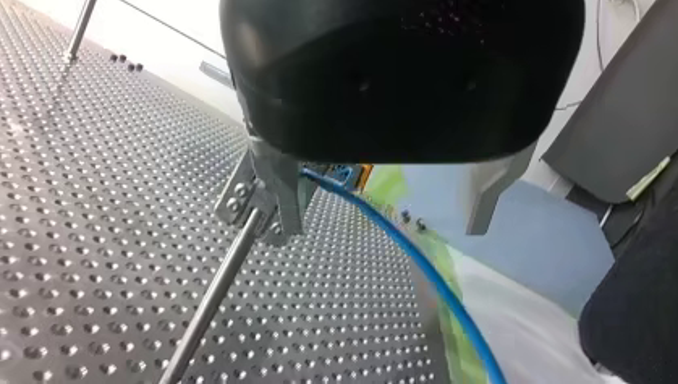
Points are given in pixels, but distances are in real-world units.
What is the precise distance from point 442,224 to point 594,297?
31.1cm

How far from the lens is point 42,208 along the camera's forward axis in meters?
0.328

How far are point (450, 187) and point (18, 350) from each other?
37.35 inches

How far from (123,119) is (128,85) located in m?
0.155

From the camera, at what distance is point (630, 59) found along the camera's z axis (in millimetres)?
1298

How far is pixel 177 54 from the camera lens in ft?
4.096

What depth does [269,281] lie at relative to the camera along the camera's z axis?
1.283 feet

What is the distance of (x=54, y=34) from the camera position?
725 millimetres

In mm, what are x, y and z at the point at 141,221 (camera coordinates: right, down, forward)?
(-151, 22, 379)

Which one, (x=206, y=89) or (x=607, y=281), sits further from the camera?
(x=206, y=89)

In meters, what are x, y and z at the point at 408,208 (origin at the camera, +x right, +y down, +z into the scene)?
(0.138, 0.032, 0.971)

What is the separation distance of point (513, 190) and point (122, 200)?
40.57 inches

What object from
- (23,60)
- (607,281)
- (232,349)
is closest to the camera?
(232,349)

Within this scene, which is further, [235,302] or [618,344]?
[618,344]

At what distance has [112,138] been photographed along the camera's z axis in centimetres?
49.3

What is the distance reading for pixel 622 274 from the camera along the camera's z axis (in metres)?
0.752

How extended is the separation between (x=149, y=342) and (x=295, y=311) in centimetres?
12.5

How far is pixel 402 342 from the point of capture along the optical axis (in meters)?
0.411

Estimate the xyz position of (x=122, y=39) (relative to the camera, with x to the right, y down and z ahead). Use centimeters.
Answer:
(-52.1, -36.5, 120.4)

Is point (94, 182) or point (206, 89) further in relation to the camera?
point (206, 89)

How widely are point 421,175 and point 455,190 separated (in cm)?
8.5

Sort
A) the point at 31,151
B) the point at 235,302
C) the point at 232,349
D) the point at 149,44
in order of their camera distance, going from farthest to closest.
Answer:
the point at 149,44 → the point at 31,151 → the point at 235,302 → the point at 232,349

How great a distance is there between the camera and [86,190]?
1.236 ft
